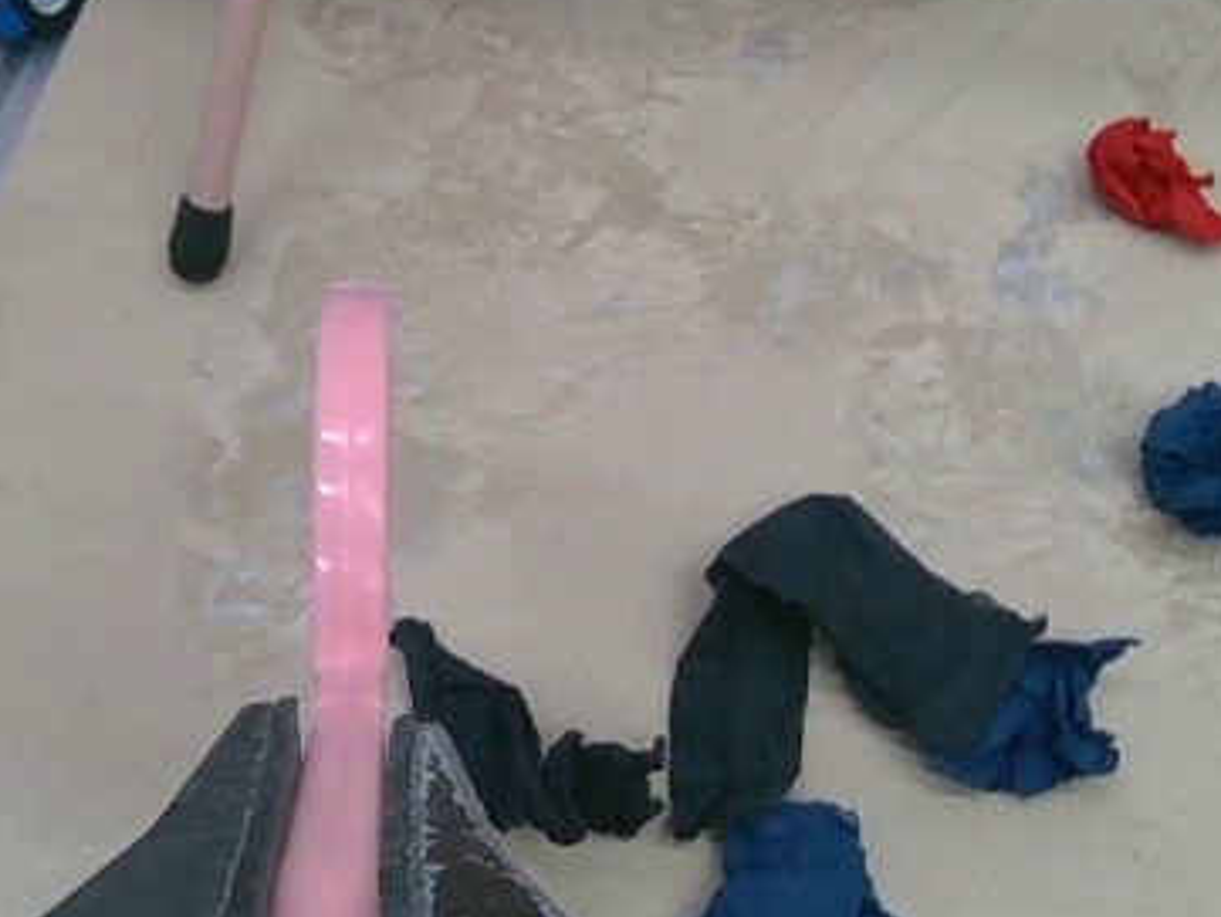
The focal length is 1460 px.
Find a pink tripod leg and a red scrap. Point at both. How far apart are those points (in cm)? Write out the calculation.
Pink tripod leg: at (197, 252), depth ≈ 46.5 cm
Red scrap: at (1144, 177), depth ≈ 46.5 cm
Offset across the image ≈ 30.5 cm
Depth offset = 46.5 - 46.5 = 0.0 cm
Straight-line distance = √(offset across the image² + depth offset²) = √(30.5² + 0.0²) = 30.5 cm
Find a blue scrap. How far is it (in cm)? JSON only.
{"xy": [796, 915], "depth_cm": 35.6}
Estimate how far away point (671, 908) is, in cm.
38.0
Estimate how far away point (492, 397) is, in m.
0.45
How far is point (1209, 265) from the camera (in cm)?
46.4
